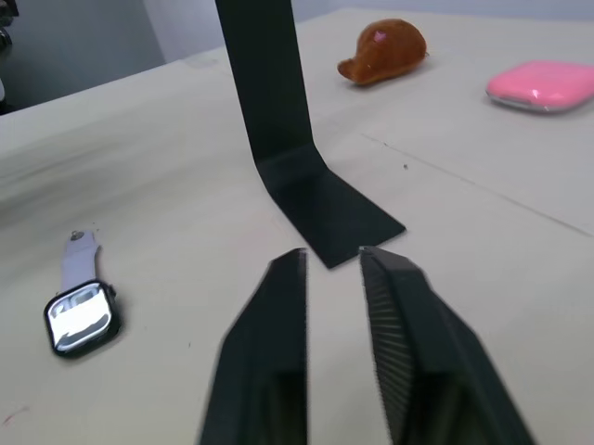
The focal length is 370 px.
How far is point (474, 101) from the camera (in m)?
0.38
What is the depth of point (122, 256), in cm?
27.2
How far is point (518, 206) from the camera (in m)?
0.24
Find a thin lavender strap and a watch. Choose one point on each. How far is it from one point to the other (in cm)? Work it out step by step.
Thin lavender strap: at (77, 261), depth ≈ 27.6 cm
Watch: at (81, 317), depth ≈ 21.6 cm
Offset in the image plane ≈ 4.7 cm
Depth offset = 27.6 − 21.6 = 6.0 cm
Distance = √(offset in the image plane² + depth offset²) = √(4.7² + 6.0²) = 7.6 cm
